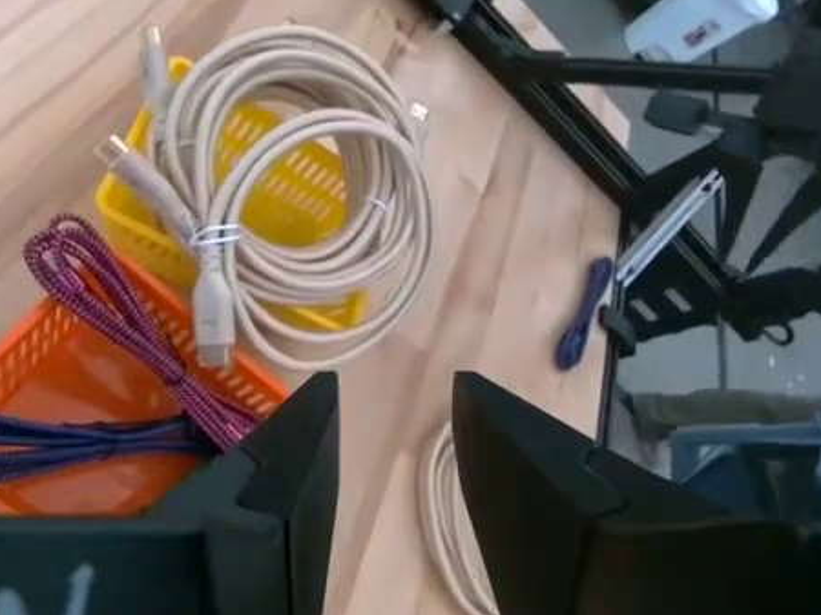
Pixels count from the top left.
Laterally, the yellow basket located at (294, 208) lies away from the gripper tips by 4.6 cm to the left.
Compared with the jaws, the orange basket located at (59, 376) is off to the left.
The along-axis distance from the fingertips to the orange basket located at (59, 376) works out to 16.1 cm.
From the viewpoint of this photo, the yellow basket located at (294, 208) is 40.3 cm away.
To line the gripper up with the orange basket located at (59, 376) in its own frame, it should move 15.1 cm to the left and 7.8 cm down.
